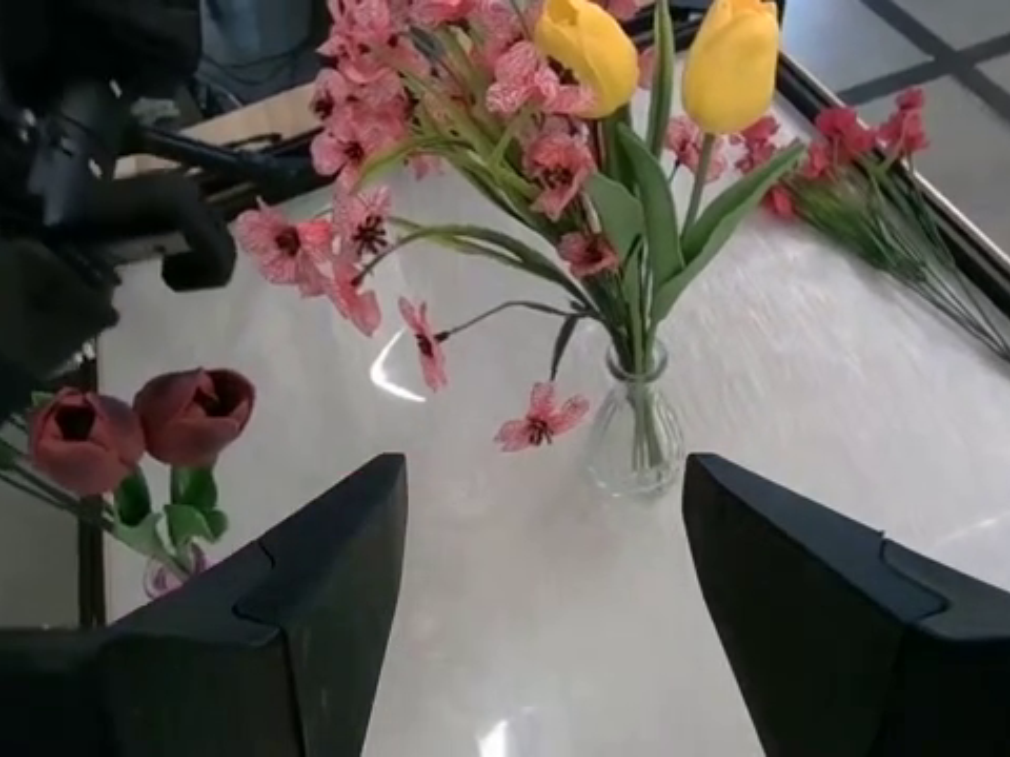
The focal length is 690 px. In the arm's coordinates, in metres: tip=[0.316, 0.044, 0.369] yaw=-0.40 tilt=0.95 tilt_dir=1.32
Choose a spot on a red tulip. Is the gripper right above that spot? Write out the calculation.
Red tulip: at (194, 402)
Where the gripper would land: (636, 737)
Offset right in the image ≈ -0.129 m
Offset up in the image ≈ 0.072 m
Image right, in the arm's axes = (cos(yaw), sin(yaw)) = (cos(-0.40), sin(-0.40)) = (0.921, -0.389)
Image up, in the arm's axes = (-sin(yaw), cos(yaw)) = (0.389, 0.921)
Move = offset right * image right + offset up * image up = -0.129 * (0.921, -0.389) + 0.072 * (0.389, 0.921) = (-0.091, 0.116) m
Goal = tip + move = (0.316, 0.044) + (-0.091, 0.116) = (0.225, 0.160) m
Distance to move = sqrt((-0.091)^2 + 0.116^2) = 0.147 m
Lined up (within 0.02 m)? 0.147 >= 0.02, so no
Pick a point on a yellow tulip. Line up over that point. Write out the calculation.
Yellow tulip: at (733, 55)
Where the gripper would land: (636, 737)
Offset right in the image ≈ 0.062 m
Offset up in the image ≈ 0.178 m
Image right, in the arm's axes = (cos(yaw), sin(yaw)) = (cos(-0.40), sin(-0.40)) = (0.921, -0.389)
Image up, in the arm's axes = (-sin(yaw), cos(yaw)) = (0.389, 0.921)
Move = offset right * image right + offset up * image up = 0.062 * (0.921, -0.389) + 0.178 * (0.389, 0.921) = (0.126, 0.140) m
Goal = tip + move = (0.316, 0.044) + (0.126, 0.140) = (0.442, 0.184) m
Distance to move = sqrt(0.126^2 + 0.140^2) = 0.188 m
Lined up to begin with (within 0.02 m)? 0.188 >= 0.02, so no
